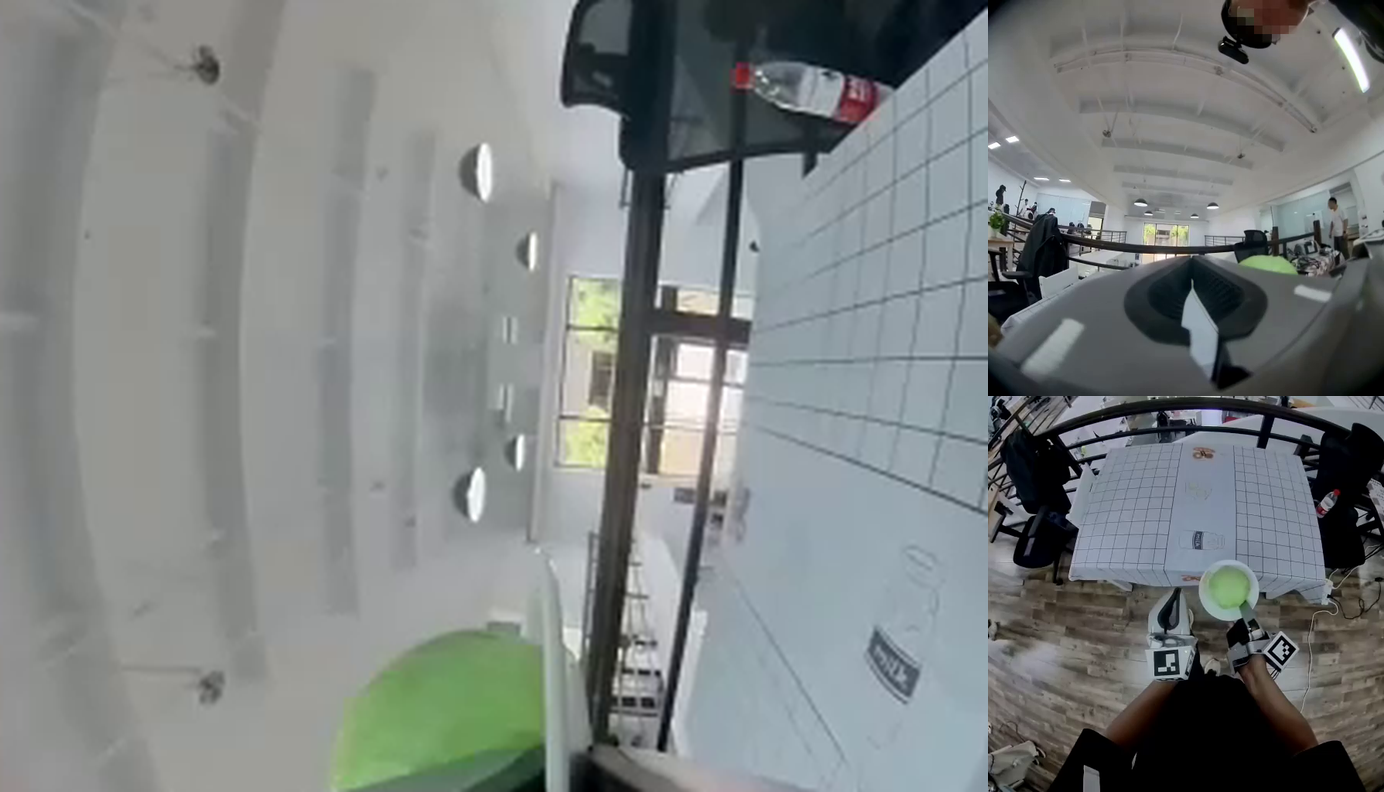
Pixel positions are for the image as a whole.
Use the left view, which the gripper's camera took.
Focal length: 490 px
In camera coordinates, the point at [819, 60] has a depth of 56.0 cm.
In camera coordinates, the point at [593, 30] has a depth of 93.0 cm.
In camera coordinates, the point at [738, 714] has a depth of 65.9 cm.
